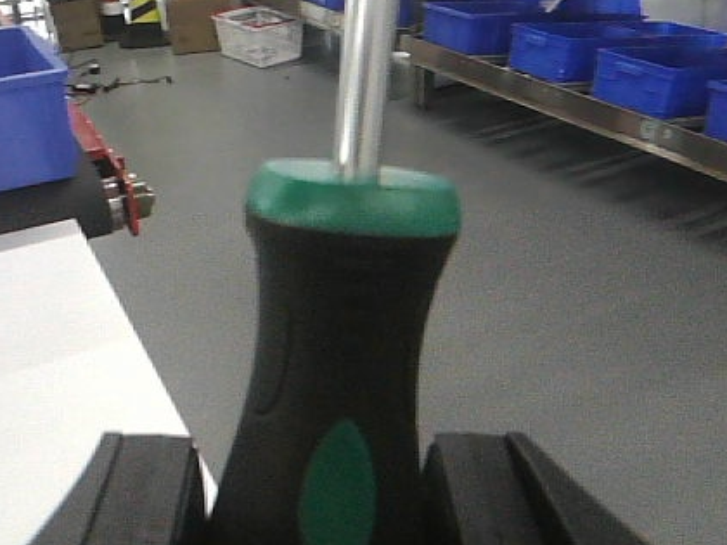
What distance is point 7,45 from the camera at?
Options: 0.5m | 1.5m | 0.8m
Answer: 1.5m
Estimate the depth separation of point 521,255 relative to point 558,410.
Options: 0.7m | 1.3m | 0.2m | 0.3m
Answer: 0.7m
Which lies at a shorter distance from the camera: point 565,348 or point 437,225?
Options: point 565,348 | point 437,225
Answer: point 437,225
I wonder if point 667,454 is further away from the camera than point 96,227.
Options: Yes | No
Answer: Yes
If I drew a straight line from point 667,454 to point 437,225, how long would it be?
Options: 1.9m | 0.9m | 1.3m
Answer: 1.9m
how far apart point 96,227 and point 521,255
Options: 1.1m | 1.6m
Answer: 1.6m
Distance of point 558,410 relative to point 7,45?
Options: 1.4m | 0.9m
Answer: 1.4m
